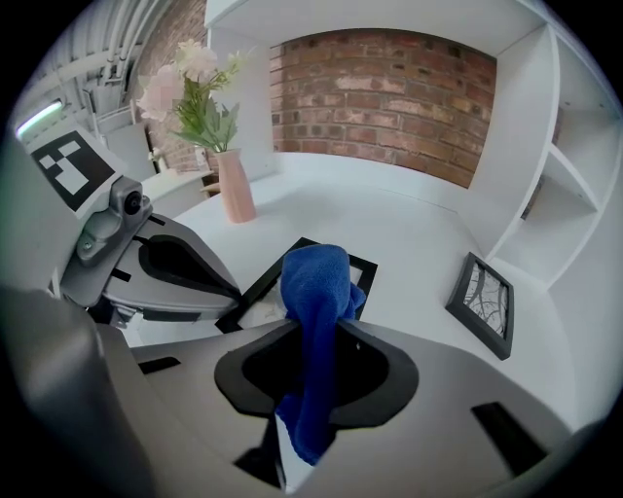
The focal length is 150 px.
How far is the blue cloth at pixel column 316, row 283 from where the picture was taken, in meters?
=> Around 0.108 meters
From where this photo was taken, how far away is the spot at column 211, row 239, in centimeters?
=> Around 22.8 centimeters
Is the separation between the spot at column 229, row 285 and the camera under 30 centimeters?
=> Yep
